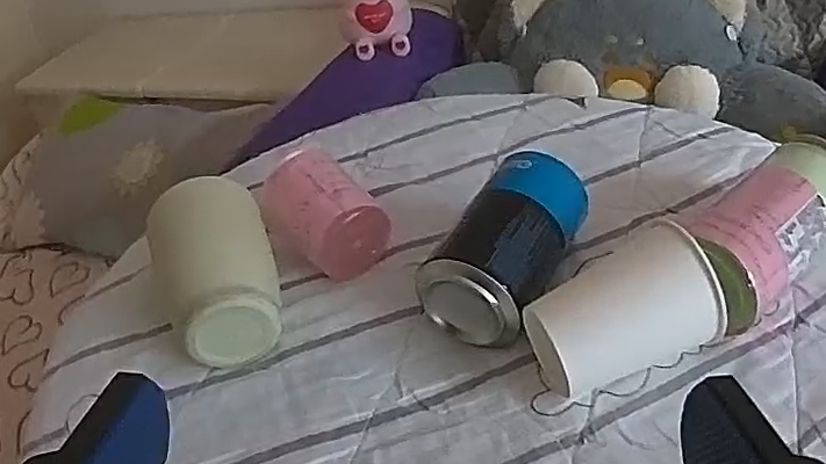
Looking through the back of a transparency of this image, is the dark can at pixel x=507, y=252 on the left or right of the pale green cup at pixel x=216, y=269?
Answer: left
If a horizontal line sweeps up the photo from its bottom edge, which would it touch first, the small pink cup at pixel x=327, y=211 or the white paper cup at pixel x=623, y=321?
Answer: the white paper cup
In photo terms, if a rope tied to the pale green cup at pixel x=216, y=269 is pulled rightwards, does the pale green cup at pixel x=216, y=269 move away from the centre or toward the centre?
Answer: toward the centre
From the camera's view, would pushing the small pink cup at pixel x=327, y=211 on its left side make it slide toward the white paper cup at pixel x=623, y=321?
Answer: yes
With y measured upward from the image's bottom edge, is the y of the small pink cup at pixel x=327, y=211 less than the y of the white paper cup at pixel x=623, y=321?
Answer: no
